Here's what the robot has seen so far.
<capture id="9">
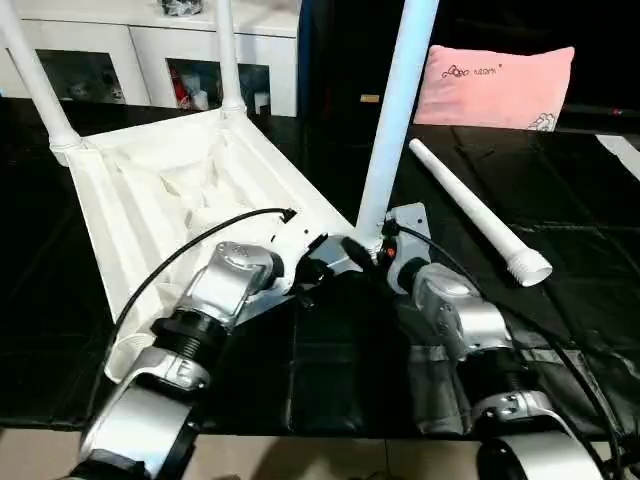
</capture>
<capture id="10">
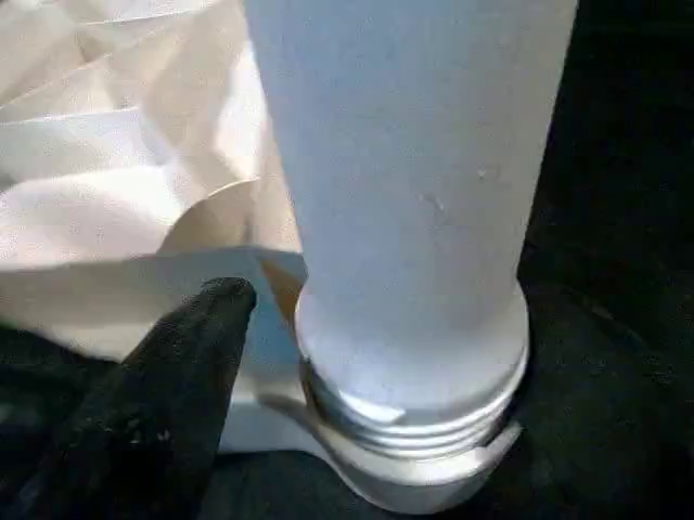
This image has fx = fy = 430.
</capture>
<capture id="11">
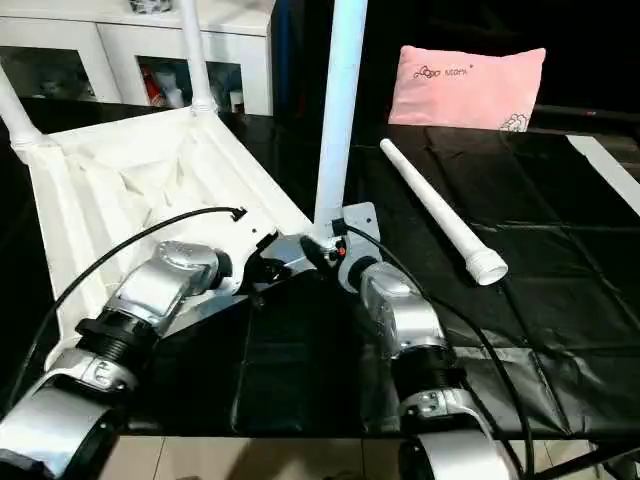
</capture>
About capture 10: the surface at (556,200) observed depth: 241 mm.
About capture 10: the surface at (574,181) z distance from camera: 252 mm.
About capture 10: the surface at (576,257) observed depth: 211 mm.
